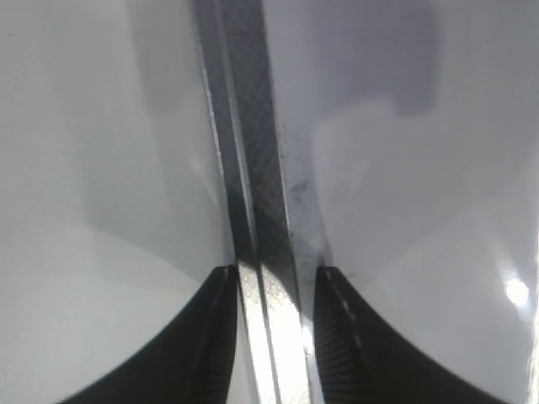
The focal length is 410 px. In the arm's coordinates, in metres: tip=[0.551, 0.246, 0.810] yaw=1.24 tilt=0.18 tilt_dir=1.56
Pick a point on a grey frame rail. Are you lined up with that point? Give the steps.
Grey frame rail: at (265, 252)
Spot straight below the gripper: (274, 288)
Gap right in the image ≈ -0.003 m
Gap up in the image ≈ 0.012 m
Image right, in the arm's axes = (cos(yaw), sin(yaw)) = (cos(1.24), sin(1.24)) = (0.325, 0.946)
Image up, in the arm's axes = (-sin(yaw), cos(yaw)) = (-0.946, 0.325)
Move = gap right × image right + gap up × image up = -0.003 × (0.325, 0.946) + 0.012 × (-0.946, 0.325) = (-0.012, 0.001) m
Target = tip + move = (0.551, 0.246) + (-0.012, 0.001) = (0.539, 0.247) m
Distance to move = √((-0.012)² + 0.001²) = 0.012 m
Lined up (within 0.02 m)? 0.012 < 0.02, so yes
